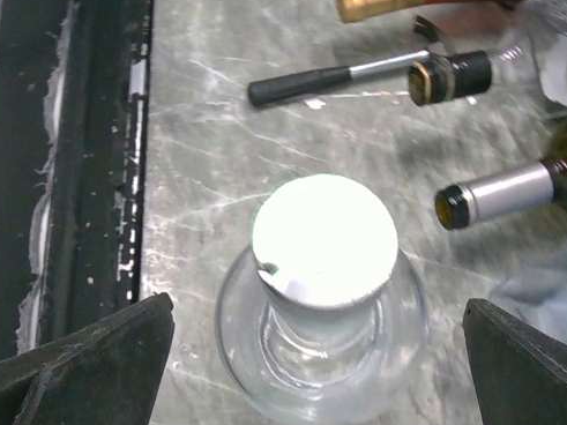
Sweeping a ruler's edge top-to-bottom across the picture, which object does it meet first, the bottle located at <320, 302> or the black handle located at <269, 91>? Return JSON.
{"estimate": "the black handle"}
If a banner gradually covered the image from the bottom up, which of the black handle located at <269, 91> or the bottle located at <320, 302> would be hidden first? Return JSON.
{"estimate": "the bottle"}
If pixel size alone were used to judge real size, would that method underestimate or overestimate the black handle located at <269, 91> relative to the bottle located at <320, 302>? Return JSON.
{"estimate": "underestimate"}
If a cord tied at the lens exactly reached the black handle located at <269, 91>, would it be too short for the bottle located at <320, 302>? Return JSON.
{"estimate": "no"}
